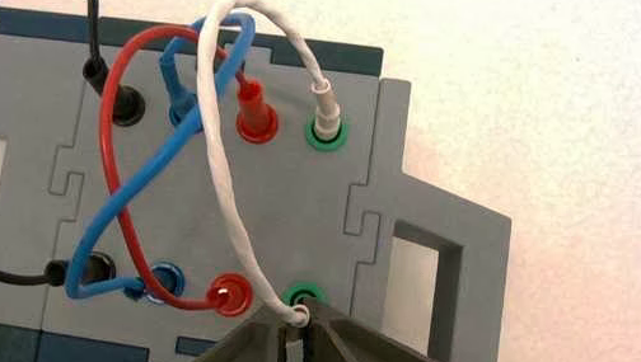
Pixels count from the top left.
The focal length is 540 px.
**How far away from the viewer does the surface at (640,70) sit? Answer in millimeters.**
280 mm

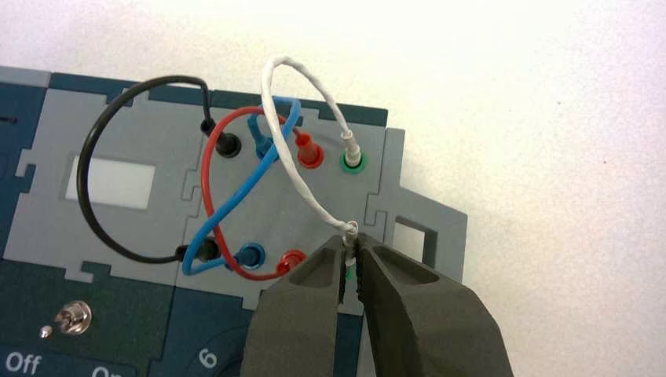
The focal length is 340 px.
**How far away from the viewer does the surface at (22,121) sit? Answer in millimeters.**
191 mm

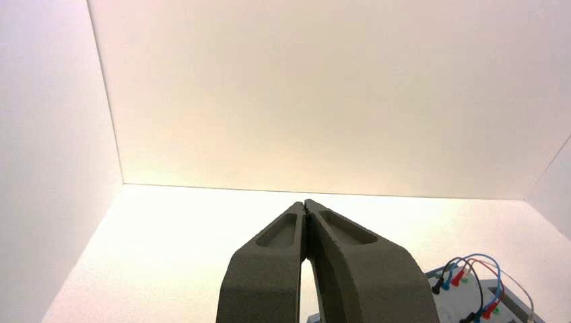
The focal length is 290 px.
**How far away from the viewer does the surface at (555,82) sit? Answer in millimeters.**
645 mm

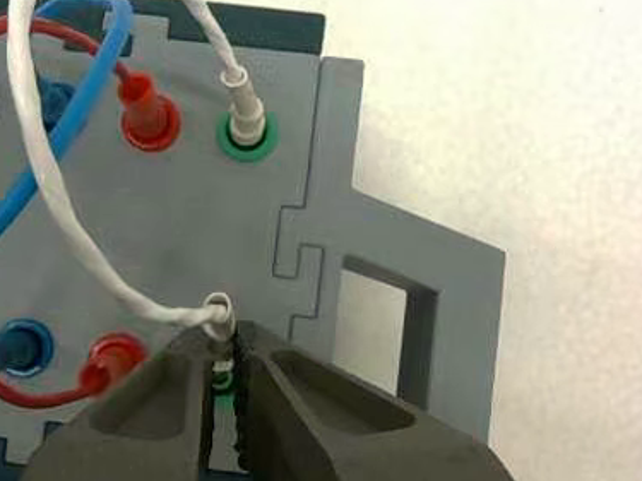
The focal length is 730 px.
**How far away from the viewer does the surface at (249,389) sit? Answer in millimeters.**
116 mm

